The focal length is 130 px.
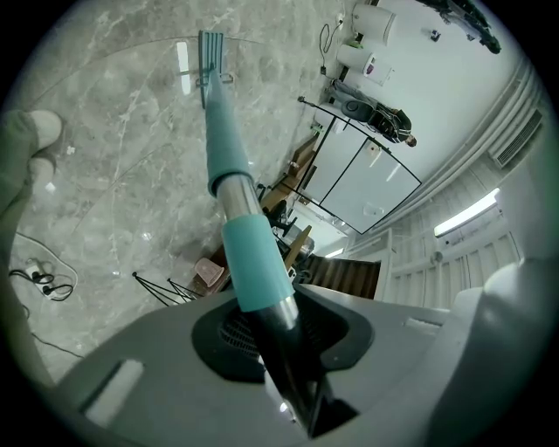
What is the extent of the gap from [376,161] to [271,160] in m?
1.24

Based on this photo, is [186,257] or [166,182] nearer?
[166,182]

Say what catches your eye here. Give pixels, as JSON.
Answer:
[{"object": "mop handle", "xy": [228, 165]}]

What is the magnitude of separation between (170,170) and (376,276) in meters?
3.33

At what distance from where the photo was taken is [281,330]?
0.06 m

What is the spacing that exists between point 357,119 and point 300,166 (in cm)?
118.3

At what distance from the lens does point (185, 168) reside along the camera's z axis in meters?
0.57

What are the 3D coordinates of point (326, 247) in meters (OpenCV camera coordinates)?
(1.694, 0.899, 4.565)

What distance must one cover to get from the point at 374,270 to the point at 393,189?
187.1 centimetres

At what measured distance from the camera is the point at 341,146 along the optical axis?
2277mm

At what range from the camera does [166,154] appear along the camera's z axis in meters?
0.42

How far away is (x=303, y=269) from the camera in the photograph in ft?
4.50

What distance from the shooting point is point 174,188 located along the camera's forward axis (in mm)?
570

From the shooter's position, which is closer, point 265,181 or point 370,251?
point 265,181

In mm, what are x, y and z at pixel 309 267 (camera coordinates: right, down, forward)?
(916, 1361, 3812)

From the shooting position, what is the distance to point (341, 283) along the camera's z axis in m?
2.78

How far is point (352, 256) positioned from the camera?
3.42 meters

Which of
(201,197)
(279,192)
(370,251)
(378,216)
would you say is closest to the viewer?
(201,197)
